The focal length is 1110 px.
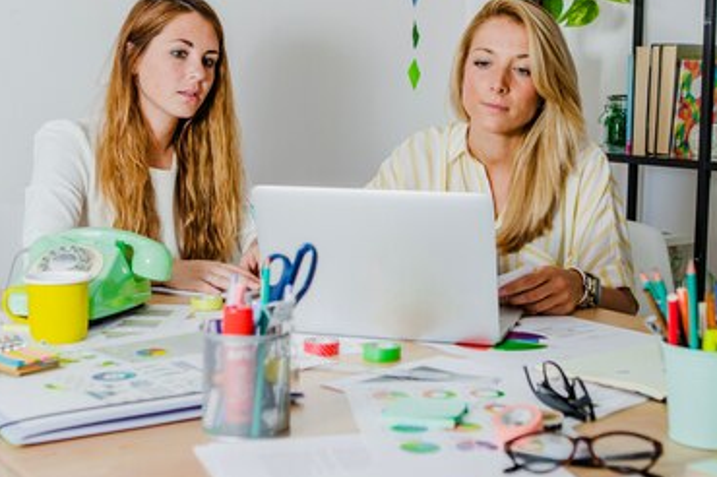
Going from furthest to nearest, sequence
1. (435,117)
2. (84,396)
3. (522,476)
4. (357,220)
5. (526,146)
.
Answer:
(435,117), (526,146), (357,220), (84,396), (522,476)

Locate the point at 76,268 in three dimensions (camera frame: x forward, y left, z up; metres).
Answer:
(1.58, 0.40, -0.04)

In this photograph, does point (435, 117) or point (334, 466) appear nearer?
point (334, 466)

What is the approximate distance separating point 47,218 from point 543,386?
1.17 metres

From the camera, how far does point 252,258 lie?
6.19 feet

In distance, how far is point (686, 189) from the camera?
2.97m

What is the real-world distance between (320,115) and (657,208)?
0.96 metres

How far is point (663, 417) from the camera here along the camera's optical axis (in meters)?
1.16

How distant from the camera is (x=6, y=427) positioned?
1077 millimetres

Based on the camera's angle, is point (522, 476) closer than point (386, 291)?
Yes

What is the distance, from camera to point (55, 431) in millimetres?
1082

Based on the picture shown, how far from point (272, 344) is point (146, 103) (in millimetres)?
1323

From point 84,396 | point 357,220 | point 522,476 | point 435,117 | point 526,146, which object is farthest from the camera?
point 435,117

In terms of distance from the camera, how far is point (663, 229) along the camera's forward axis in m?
3.03

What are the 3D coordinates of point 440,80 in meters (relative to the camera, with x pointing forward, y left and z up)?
(3.32, -0.25, 0.47)

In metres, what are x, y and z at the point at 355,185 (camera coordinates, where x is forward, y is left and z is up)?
(3.20, 0.01, 0.15)

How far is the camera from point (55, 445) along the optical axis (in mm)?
1065

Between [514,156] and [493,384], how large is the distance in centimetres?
94

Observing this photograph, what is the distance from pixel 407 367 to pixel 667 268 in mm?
1025

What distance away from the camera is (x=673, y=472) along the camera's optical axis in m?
1.00

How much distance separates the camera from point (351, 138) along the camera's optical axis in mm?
3160

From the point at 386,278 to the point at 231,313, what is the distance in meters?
0.39

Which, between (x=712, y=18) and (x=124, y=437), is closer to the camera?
(x=124, y=437)
